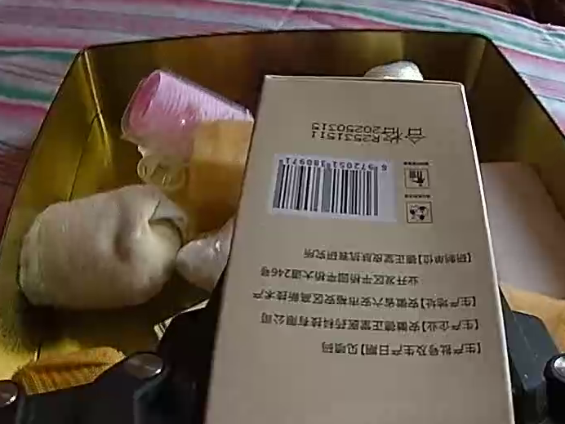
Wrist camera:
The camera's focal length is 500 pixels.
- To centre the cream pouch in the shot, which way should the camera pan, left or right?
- Left
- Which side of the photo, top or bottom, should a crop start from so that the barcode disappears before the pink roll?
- Bottom
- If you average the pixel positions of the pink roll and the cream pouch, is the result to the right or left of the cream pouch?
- Right
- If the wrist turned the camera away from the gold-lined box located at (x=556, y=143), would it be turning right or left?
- Left
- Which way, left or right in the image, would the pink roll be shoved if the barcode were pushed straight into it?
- Left
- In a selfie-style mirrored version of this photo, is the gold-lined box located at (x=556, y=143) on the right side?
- No
